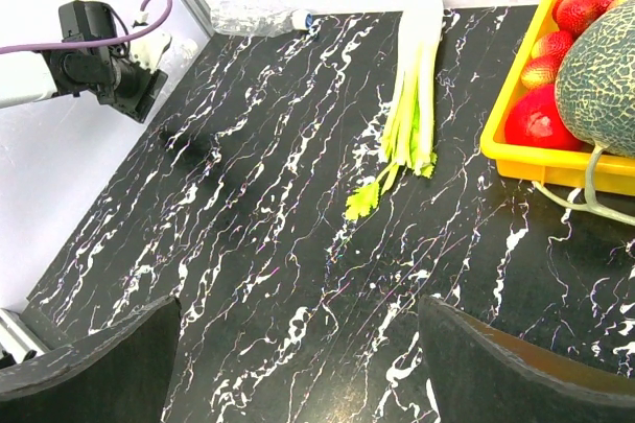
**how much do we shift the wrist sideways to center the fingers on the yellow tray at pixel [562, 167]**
Right 24.1 cm

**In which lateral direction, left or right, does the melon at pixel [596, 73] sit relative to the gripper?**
Right

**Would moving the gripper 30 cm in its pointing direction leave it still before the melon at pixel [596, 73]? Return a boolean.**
False

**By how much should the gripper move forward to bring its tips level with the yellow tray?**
~22.2 cm

